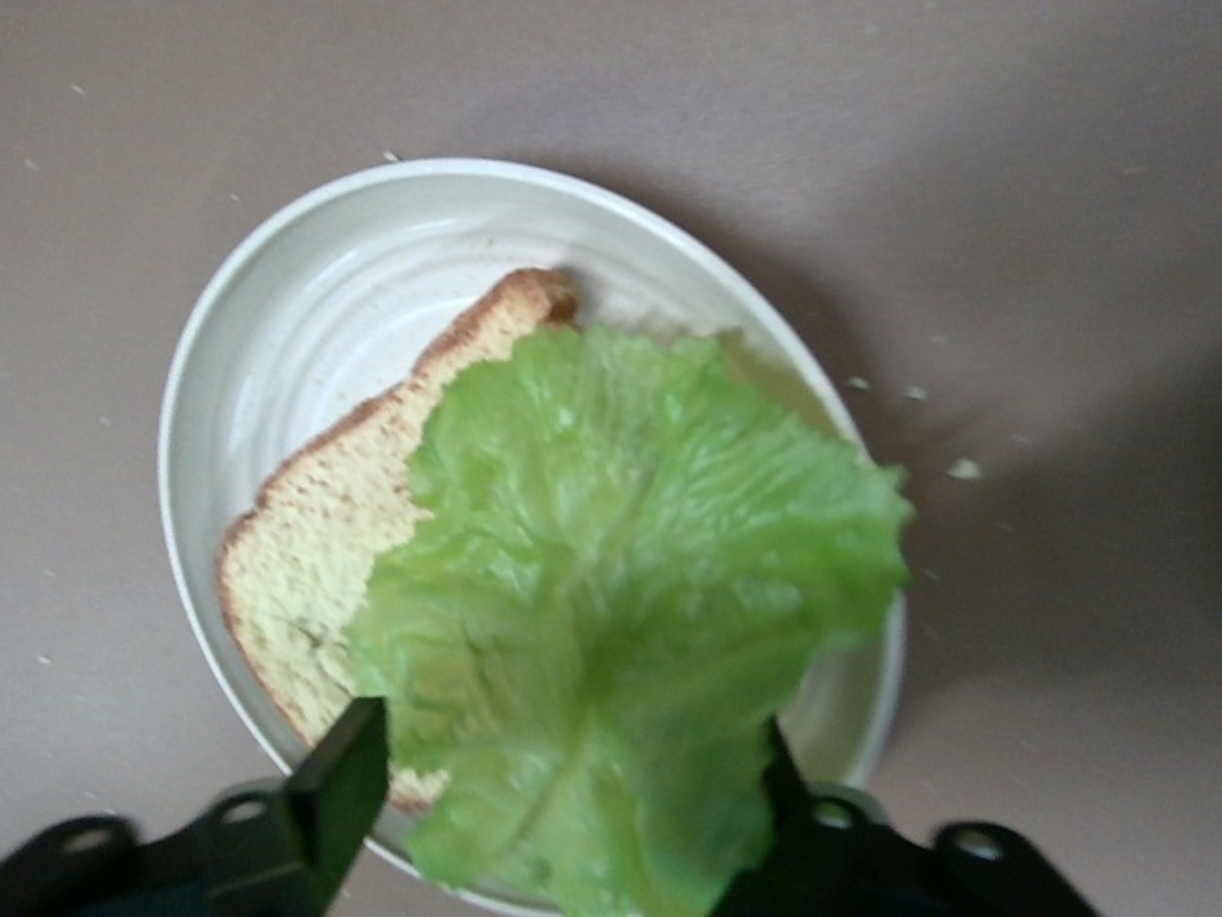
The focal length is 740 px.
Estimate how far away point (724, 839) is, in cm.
13.0
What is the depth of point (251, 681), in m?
0.222
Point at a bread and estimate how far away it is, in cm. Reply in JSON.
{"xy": [327, 554], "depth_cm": 19.8}
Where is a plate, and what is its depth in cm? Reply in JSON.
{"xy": [289, 325], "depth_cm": 19.2}
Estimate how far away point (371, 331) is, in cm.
18.7
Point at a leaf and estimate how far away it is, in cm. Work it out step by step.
Position in the image: (631, 575)
Opposite edges: (414, 528), (778, 710)
Apparent size = √((778 − 414)² + (710 − 528)²) = 407 px
True size ≈ 8.0 cm
Depth = focal length × true size / apparent size = 740 × 8.0 / 407 = 14.5 cm
